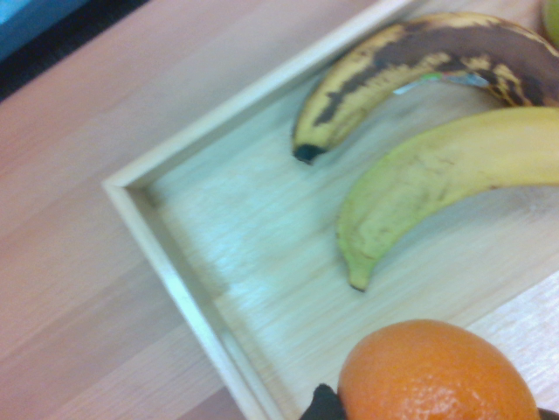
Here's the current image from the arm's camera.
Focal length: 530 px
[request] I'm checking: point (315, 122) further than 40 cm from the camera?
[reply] No
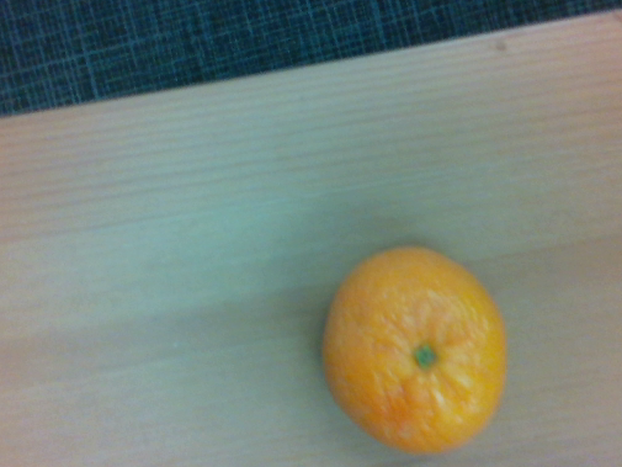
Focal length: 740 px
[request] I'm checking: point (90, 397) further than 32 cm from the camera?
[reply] No
